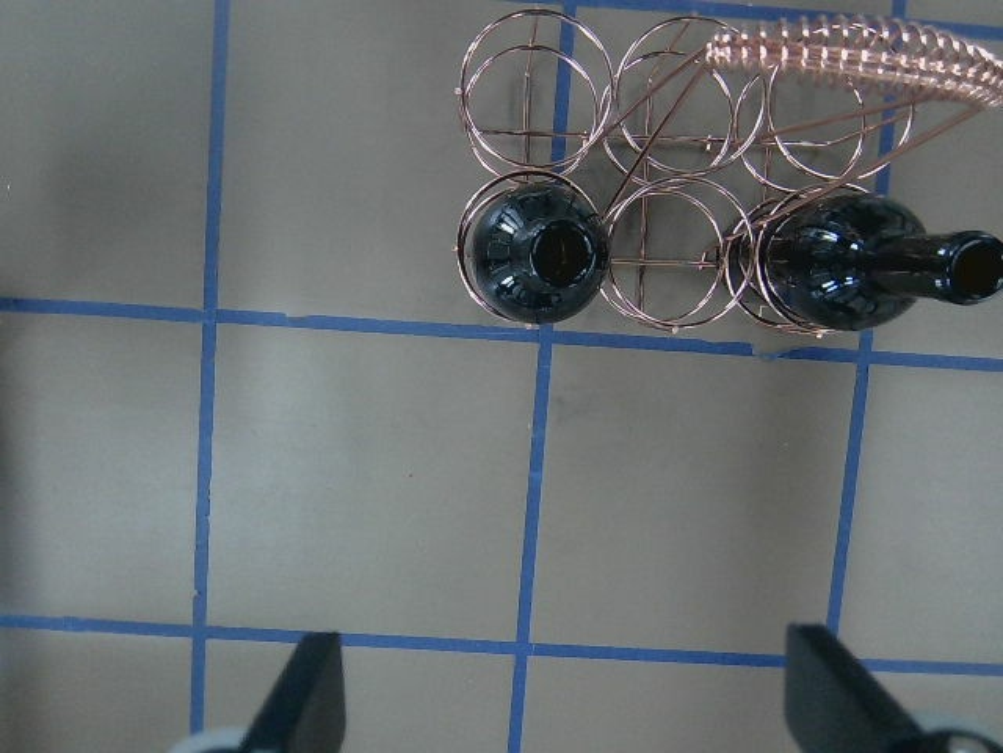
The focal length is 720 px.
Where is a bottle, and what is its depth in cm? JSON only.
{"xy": [851, 259], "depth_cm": 34.9}
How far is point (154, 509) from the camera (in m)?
0.53
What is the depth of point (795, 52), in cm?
20.3
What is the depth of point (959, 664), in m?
0.56
